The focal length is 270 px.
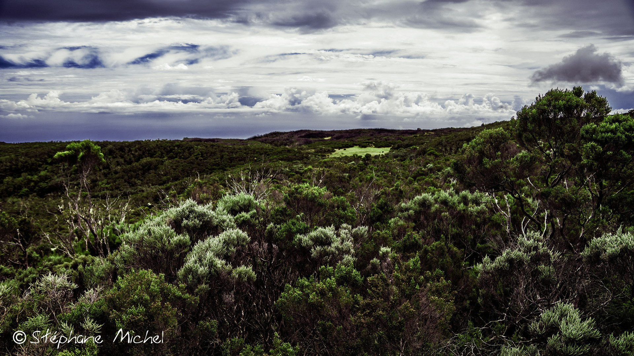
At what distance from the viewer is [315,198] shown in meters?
7.46

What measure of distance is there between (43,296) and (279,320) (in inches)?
139

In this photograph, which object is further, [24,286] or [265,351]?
[24,286]

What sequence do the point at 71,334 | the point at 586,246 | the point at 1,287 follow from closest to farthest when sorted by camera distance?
1. the point at 71,334
2. the point at 1,287
3. the point at 586,246

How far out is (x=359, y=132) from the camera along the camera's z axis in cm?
6925

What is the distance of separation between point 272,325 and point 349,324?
1.33 metres

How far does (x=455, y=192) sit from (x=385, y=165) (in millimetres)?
10325

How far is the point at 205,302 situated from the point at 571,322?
190 inches

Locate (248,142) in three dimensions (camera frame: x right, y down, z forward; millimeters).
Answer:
(-13912, -7310, 54562)

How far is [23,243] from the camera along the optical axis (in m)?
8.58

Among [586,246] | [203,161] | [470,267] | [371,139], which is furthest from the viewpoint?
[371,139]

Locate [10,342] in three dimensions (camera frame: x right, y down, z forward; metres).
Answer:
(-3.92, 2.10, 3.42)

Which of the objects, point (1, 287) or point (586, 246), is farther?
point (586, 246)

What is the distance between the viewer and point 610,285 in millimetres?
4594

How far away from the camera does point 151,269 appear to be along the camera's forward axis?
4.34 metres

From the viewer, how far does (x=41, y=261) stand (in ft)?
28.9

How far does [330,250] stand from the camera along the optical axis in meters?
5.28

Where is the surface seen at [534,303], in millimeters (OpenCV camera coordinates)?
(3339, 1938, 4113)

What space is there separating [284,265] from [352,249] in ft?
4.85

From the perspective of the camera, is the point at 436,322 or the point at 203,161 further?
the point at 203,161

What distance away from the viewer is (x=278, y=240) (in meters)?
6.09

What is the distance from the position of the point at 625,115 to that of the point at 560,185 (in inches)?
79.1

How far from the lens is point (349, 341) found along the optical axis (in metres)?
3.53
